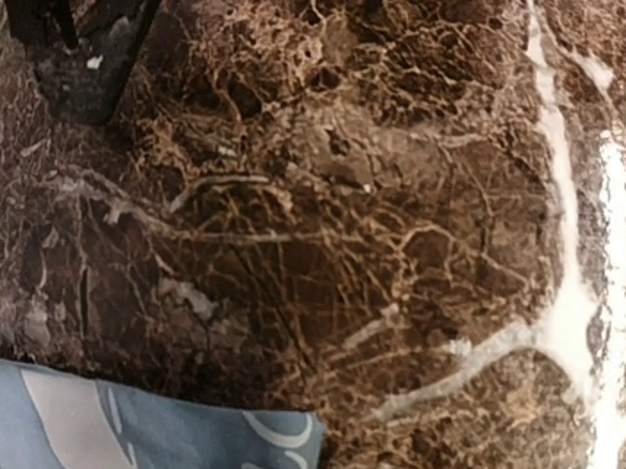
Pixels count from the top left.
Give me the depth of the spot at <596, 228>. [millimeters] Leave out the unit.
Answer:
95
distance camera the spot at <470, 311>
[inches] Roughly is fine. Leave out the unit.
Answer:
4
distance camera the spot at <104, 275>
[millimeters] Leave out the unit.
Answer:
120
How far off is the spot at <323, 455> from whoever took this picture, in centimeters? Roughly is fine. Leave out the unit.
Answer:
10
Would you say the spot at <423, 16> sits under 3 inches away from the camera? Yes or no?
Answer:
no
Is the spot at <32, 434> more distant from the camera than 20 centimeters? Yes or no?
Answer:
no
